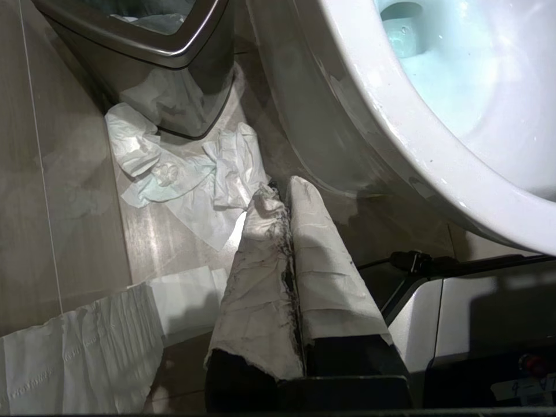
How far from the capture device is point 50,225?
407mm

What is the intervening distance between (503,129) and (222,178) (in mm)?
429

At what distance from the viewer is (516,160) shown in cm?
44.9

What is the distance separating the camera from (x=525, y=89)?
0.481m

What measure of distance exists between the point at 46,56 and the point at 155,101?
0.157 metres

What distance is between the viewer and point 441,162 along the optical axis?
0.313 m

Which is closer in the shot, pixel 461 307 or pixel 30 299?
pixel 30 299

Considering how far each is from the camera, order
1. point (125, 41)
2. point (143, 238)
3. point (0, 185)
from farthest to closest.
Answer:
point (143, 238) → point (125, 41) → point (0, 185)

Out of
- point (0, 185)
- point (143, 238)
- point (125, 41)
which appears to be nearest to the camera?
point (0, 185)

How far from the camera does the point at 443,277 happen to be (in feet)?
1.542

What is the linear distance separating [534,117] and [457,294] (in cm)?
22.8

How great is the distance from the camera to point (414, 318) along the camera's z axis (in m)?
0.460

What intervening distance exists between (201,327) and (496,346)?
1.534 ft

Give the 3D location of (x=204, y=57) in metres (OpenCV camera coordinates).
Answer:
(-0.100, -0.202, 0.497)

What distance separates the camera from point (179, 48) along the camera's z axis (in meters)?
0.437

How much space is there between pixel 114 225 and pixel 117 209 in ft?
0.114

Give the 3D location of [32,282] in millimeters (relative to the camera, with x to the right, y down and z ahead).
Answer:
(-246, 75, 352)

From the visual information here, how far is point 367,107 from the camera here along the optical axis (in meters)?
0.329

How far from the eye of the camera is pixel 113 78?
54.2 centimetres

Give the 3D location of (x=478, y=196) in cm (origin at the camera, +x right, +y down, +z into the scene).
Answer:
(15.8, -0.9, 30.9)

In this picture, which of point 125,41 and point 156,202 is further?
point 156,202

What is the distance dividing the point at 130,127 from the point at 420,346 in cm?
58.3
